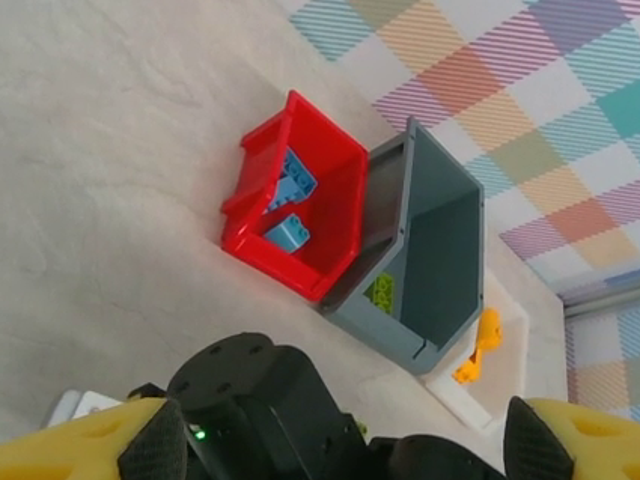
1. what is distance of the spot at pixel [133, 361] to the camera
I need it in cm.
47.6
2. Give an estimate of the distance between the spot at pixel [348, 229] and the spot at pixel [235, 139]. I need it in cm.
15.7
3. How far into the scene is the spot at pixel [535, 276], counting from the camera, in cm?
106.7
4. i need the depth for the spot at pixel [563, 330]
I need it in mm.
1072
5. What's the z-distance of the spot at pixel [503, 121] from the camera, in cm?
84.3
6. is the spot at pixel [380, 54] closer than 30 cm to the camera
no
